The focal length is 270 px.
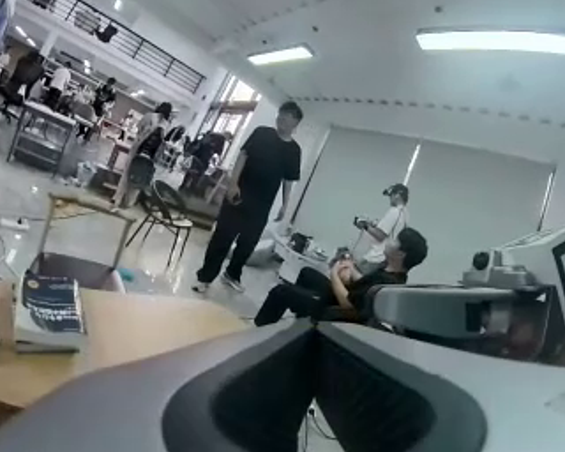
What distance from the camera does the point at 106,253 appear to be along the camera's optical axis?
215.6cm

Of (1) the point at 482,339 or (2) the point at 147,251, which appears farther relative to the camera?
(2) the point at 147,251

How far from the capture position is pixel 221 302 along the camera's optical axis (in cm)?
240.0

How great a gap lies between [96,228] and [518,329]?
3.08 meters

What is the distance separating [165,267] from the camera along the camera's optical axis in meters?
2.52

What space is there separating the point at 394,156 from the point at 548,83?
2.25m

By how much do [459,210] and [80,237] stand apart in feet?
13.43

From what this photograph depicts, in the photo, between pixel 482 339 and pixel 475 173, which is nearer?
pixel 482 339

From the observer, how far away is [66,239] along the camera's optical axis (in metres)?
1.96

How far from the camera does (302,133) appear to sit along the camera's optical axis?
4.77 meters

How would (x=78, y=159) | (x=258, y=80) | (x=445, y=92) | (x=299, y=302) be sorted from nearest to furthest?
(x=299, y=302) → (x=445, y=92) → (x=78, y=159) → (x=258, y=80)

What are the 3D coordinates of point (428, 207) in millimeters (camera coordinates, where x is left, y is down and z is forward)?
(-1907, -213, 3187)

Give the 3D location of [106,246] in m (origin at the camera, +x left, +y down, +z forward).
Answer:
(1.621, 0.217, 2.277)

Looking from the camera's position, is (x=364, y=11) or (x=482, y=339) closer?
(x=482, y=339)

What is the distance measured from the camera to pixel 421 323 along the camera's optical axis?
15.9 cm

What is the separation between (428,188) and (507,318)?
3.60 metres

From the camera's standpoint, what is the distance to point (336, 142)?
440.3 cm

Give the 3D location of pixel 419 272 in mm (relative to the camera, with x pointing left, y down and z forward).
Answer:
(-1731, 634, 3150)

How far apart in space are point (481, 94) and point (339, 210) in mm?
2580

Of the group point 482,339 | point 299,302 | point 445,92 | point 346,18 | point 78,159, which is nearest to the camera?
point 482,339

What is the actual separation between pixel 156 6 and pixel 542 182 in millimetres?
5670

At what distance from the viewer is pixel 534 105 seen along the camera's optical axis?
187.6 cm

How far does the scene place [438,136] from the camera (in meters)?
3.07
